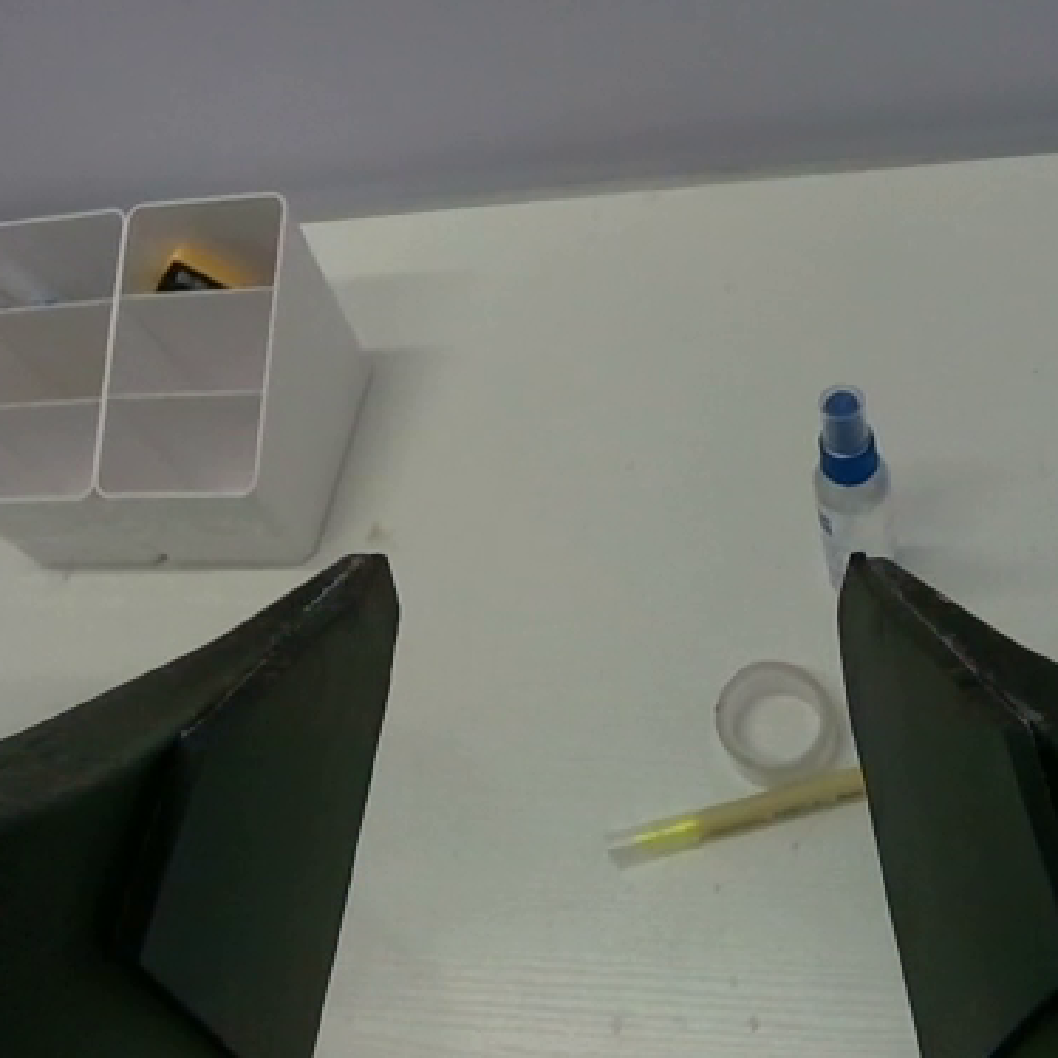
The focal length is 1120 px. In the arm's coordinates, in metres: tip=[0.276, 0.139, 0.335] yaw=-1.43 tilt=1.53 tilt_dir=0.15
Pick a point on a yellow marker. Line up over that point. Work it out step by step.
Yellow marker: pixel (660, 838)
Spot straight below the gripper: (835, 1040)
Offset right in the image ≈ -0.064 m
Offset up in the image ≈ 0.078 m
Image right, in the arm's axes = (cos(yaw), sin(yaw)) = (cos(-1.43), sin(-1.43)) = (0.140, -0.990)
Image up, in the arm's axes = (-sin(yaw), cos(yaw)) = (0.990, 0.140)
Move = offset right · image right + offset up · image up = -0.064 · (0.140, -0.990) + 0.078 · (0.990, 0.140) = (0.068, 0.074) m
New position = tip + move = (0.276, 0.139) + (0.068, 0.074) = (0.344, 0.213) m
Length of the move = √(0.068² + 0.074²) = 0.100 m
Already lined up (within 0.02 m)? 0.100 ≥ 0.02, so no
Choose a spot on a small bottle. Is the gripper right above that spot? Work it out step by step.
Small bottle: pixel (850, 479)
Spot straight below the gripper: (835, 1040)
Offset right in the image ≈ 0.035 m
Offset up in the image ≈ 0.182 m
Image right, in the arm's axes = (cos(yaw), sin(yaw)) = (cos(-1.43), sin(-1.43)) = (0.140, -0.990)
Image up, in the arm's axes = (-sin(yaw), cos(yaw)) = (0.990, 0.140)
Move = offset right · image right + offset up · image up = 0.035 · (0.140, -0.990) + 0.182 · (0.990, 0.140) = (0.185, -0.009) m
New position = tip + move = (0.276, 0.139) + (0.185, -0.009) = (0.461, 0.130) m
Length of the move = √(0.185² + (-0.009)²) = 0.185 m
Lined up (within 0.02 m)? 0.185 ≥ 0.02, so no
